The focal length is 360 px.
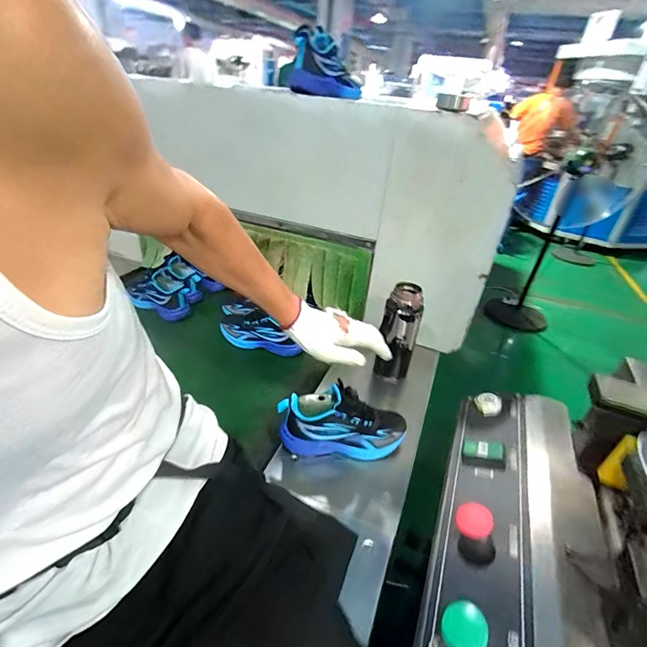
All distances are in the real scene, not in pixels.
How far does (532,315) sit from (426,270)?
1797mm

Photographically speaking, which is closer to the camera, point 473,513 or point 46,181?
point 46,181

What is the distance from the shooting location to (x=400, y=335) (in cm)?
79.4

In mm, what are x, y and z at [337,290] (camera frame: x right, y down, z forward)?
(39, -94, 1024)

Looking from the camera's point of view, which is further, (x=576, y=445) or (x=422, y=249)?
(x=422, y=249)

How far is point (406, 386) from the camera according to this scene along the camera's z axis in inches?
33.35

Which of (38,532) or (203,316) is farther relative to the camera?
(203,316)

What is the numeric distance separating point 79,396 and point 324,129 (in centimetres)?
81.7

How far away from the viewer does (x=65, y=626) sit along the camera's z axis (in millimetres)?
337

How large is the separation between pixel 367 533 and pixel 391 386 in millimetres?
355

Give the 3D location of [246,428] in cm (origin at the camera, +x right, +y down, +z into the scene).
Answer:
(-16.0, 21.5, 74.9)

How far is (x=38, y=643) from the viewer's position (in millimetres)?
337

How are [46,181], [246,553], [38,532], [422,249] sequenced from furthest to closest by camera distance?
1. [422,249]
2. [246,553]
3. [38,532]
4. [46,181]

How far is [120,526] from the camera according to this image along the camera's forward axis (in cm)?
35.8

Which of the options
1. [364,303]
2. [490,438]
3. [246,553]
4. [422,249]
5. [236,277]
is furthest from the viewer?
[364,303]

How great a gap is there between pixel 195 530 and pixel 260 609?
10.6 centimetres

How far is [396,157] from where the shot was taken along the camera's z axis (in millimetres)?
785

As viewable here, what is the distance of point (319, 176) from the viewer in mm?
909

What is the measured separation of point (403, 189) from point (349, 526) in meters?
0.682

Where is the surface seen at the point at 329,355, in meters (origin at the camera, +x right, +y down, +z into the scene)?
(0.010, 0.049, 0.558)

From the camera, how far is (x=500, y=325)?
2392 mm

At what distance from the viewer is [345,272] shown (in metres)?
0.989

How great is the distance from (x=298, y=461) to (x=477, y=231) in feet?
1.984
